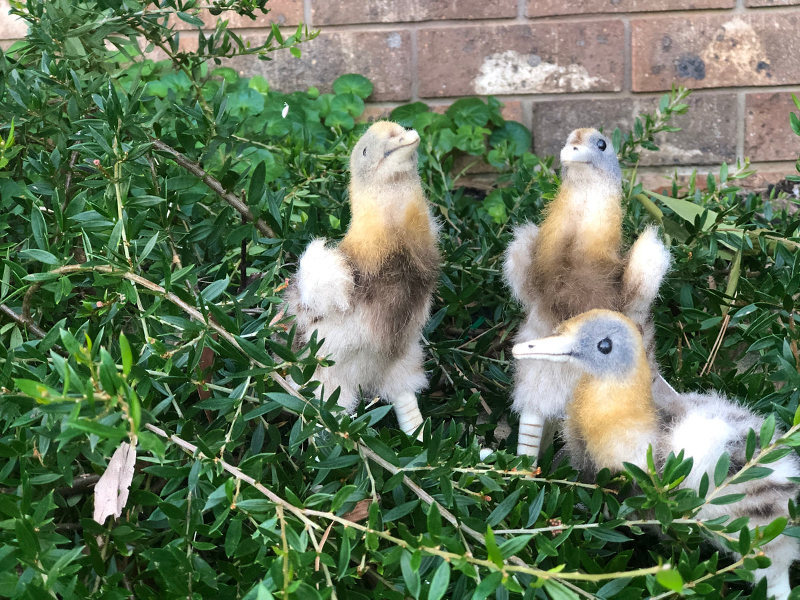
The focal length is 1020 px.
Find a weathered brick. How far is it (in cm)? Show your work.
Location: (521, 59)
Opposite edges: (419, 63), (621, 55)
Size in pixels = sqrt((621 - 419)^2 + (63 - 55)^2) = 202 px
Physical size: about 24.9 cm
Distance from the camera = focal length * physical size / size in pixels = 1020 * 24.9 / 202 = 125.7 cm
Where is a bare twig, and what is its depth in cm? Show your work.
Location: (215, 187)
Opposite edges: (153, 139), (277, 236)
Size in pixels = sqrt((277 - 153)^2 + (236 - 139)^2) = 157 px
Physical size: about 12.6 cm
Distance from the camera = focal length * physical size / size in pixels = 1020 * 12.6 / 157 = 81.9 cm
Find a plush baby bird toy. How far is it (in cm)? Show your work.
Location: (576, 273)
Opposite edges: (531, 455), (609, 141)
Size in pixels = sqrt((609 - 531)^2 + (455 - 141)^2) = 324 px
Physical size: about 24.9 cm
Distance from the camera = focal length * physical size / size in pixels = 1020 * 24.9 / 324 = 78.4 cm
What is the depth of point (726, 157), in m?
1.251
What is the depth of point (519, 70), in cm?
126.6
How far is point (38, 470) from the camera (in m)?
0.644
